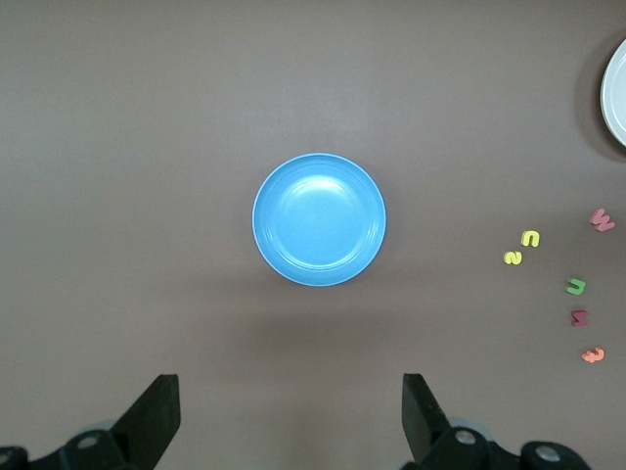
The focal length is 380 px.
How far ahead of your fingertips is the blue plate near (318, 212), counting only the way the gripper faces?
Approximately 42.1 centimeters
Is the blue plate near (318, 212) left or right of the gripper, and by how much?
Right: 1.3 centimeters
The blue plate near (318, 212): does the gripper go up or down in its camera picture to point straight at it?
Up
